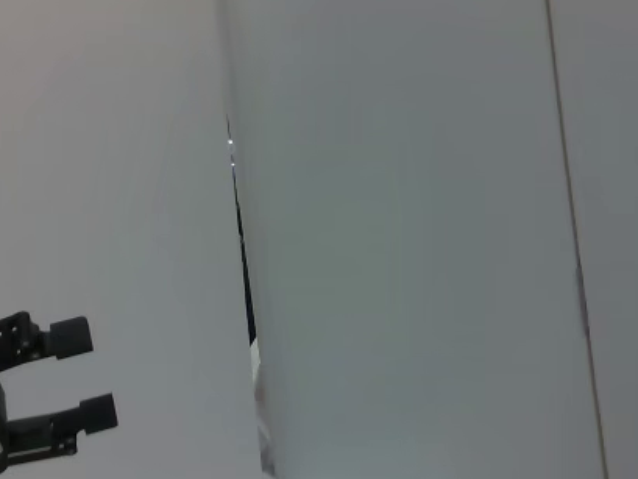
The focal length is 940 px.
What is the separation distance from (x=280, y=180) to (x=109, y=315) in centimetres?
21.5

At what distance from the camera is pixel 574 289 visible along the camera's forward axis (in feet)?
2.236

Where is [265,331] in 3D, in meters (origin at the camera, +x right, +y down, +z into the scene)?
(-0.055, 0.096, 0.980)

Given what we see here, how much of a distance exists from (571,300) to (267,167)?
381mm

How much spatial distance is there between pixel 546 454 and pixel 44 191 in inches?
19.47

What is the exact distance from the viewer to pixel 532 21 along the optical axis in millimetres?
702

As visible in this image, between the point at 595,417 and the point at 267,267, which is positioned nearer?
the point at 595,417

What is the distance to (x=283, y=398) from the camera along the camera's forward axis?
96.6cm

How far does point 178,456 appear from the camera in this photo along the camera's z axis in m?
0.906

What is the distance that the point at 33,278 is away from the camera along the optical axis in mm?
847

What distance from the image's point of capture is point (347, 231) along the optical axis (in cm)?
87.3

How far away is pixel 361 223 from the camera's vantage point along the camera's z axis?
857 millimetres

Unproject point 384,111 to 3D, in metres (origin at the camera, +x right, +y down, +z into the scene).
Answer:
(0.057, -0.111, 0.827)

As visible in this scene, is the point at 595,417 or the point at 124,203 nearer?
the point at 595,417

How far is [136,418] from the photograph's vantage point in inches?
34.90

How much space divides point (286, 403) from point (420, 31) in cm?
39.6

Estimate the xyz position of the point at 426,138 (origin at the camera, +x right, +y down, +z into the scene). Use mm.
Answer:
(89, -84, 790)

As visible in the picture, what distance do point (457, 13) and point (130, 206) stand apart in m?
0.360

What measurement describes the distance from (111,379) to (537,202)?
0.426 m

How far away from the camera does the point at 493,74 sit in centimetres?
73.2
